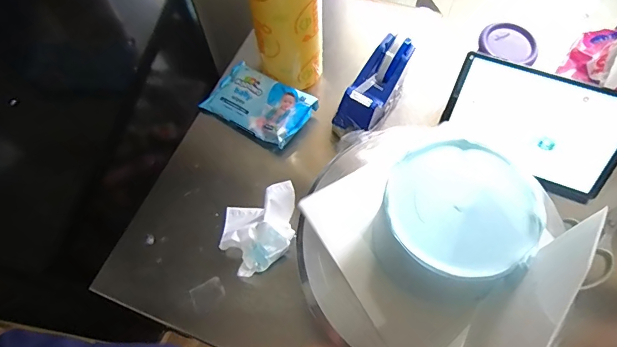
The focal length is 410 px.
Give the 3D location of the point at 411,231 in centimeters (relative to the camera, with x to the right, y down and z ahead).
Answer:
(8.6, 4.9, 34.7)

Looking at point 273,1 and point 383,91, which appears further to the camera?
point 383,91

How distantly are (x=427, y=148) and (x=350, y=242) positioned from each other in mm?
137

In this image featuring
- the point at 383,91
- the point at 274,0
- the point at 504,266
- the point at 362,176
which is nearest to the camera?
the point at 504,266

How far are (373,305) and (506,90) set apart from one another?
0.37 metres

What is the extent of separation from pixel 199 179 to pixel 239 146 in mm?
87

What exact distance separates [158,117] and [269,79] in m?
0.59

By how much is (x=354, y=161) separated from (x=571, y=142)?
12.87 inches

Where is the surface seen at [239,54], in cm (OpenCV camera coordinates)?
(-12.9, -22.4, 77.9)

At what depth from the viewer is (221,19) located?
42.69 inches

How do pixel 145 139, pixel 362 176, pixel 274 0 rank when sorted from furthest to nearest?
pixel 145 139 > pixel 274 0 > pixel 362 176

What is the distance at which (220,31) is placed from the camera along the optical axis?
1.12 metres

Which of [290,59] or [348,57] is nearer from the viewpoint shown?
[290,59]

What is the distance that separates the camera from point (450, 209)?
0.36m

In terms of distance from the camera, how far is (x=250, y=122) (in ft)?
2.21

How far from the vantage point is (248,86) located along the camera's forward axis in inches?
27.15

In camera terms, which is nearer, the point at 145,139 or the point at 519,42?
the point at 519,42

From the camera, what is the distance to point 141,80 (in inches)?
32.09

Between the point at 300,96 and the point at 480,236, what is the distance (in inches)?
15.81

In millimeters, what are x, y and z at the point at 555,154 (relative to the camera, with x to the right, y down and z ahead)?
(356, -27, 597)

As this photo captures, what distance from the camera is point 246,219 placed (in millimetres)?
610

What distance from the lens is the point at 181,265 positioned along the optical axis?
0.59 m

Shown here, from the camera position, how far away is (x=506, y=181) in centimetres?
36.7
